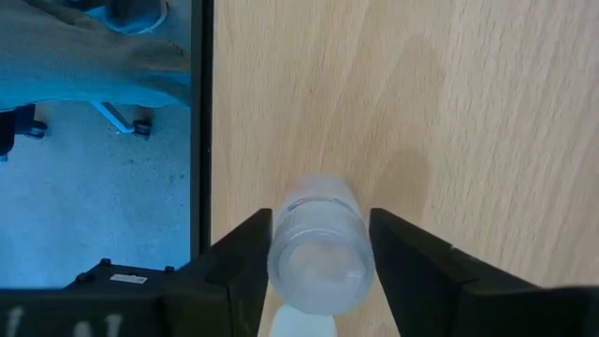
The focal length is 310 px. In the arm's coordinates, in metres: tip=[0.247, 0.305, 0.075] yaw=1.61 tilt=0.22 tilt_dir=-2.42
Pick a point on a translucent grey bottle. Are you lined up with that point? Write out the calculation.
Translucent grey bottle: pixel (318, 248)
Going straight down, the gripper lands at: (328, 220)
Gap right in the image ≈ -0.002 m
Gap up in the image ≈ 0.000 m
Image right, in the arm's axes = (cos(yaw), sin(yaw)) = (cos(1.61), sin(1.61)) = (-0.039, 0.999)
Image up, in the arm's axes = (-sin(yaw), cos(yaw)) = (-0.999, -0.039)
Move = gap right · image right + gap up · image up = -0.002 · (-0.039, 0.999) + 0.000 · (-0.999, -0.039) = (0.000, -0.002) m
Target = tip + move = (0.247, 0.305) + (0.000, -0.002) = (0.247, 0.303) m
Length of the move = √(0.000² + (-0.002)²) = 0.002 m
Lined up (within 0.02 m)? 0.002 < 0.02, so yes
